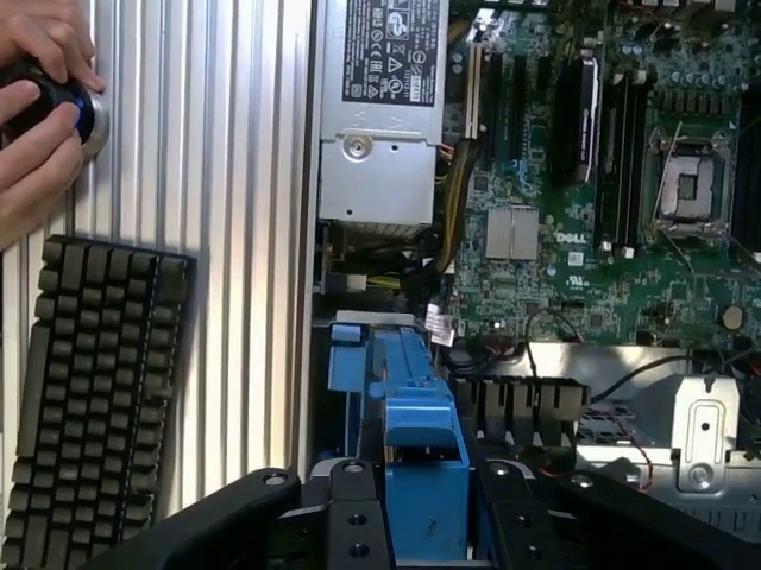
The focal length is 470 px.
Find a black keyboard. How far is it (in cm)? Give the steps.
Pixel: (112, 303)
Opposite edges: (22, 399), (164, 421)
Apparent size = sqrt((164 - 22)**2 + (421 - 399)**2) = 144 px
Actual size ~ 12.0 cm
Depth = focal length * actual size / apparent size = 470 * 12.0 / 144 = 39.2 cm
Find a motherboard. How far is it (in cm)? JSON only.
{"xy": [611, 216], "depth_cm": 39.4}
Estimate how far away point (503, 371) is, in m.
0.421
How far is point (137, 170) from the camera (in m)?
0.420
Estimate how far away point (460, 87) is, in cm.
39.6
